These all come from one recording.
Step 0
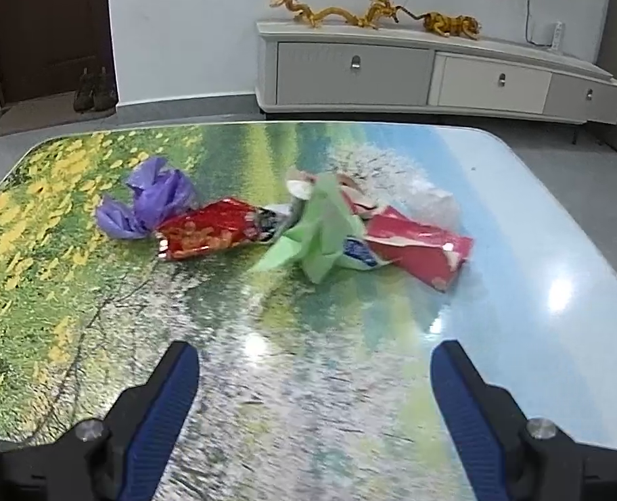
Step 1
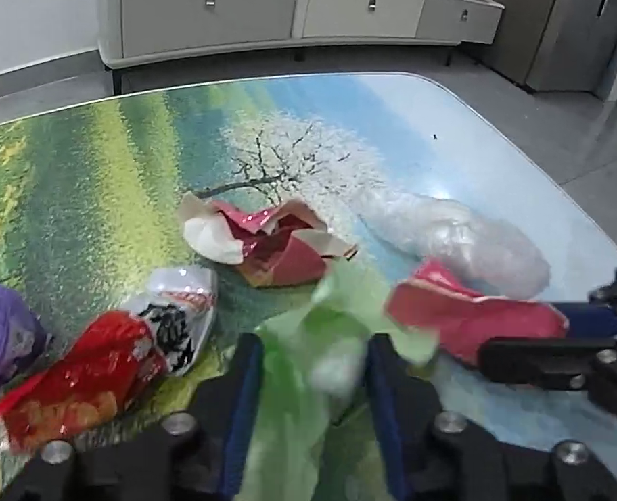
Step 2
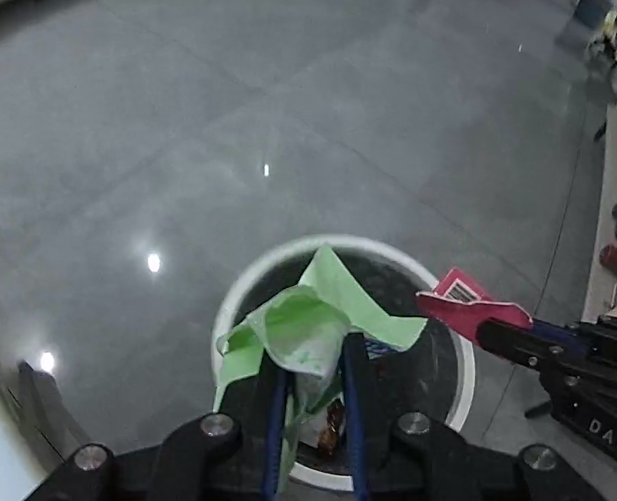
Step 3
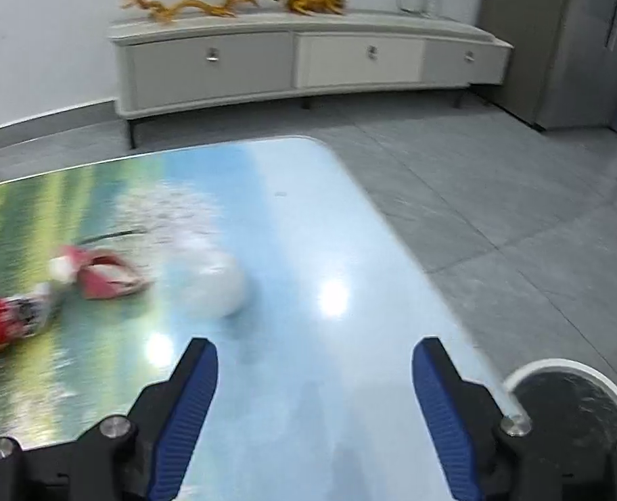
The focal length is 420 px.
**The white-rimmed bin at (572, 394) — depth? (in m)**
0.48

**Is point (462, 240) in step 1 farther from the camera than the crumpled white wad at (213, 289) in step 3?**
nope

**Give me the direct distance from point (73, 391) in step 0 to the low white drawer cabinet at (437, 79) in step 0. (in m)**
1.56

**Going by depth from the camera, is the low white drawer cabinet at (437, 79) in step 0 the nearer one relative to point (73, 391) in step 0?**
nope

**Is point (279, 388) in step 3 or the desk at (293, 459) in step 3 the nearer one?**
desk at (293, 459) in step 3

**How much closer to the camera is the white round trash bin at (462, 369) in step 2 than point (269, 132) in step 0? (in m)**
0.07

